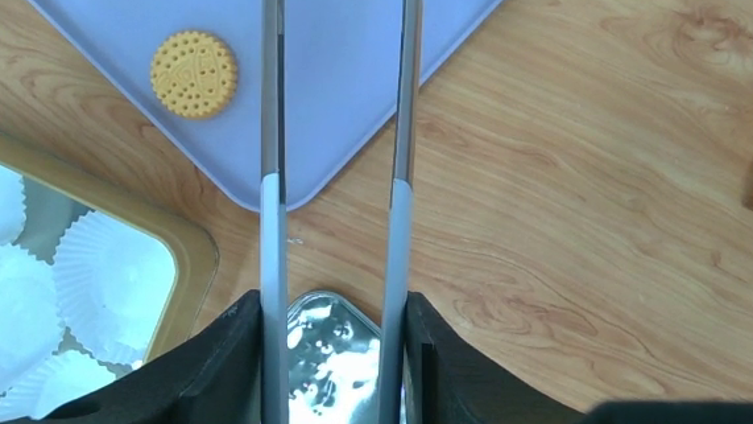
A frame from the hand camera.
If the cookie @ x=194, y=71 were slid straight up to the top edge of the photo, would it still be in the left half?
Yes.
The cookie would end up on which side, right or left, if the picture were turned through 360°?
Left.
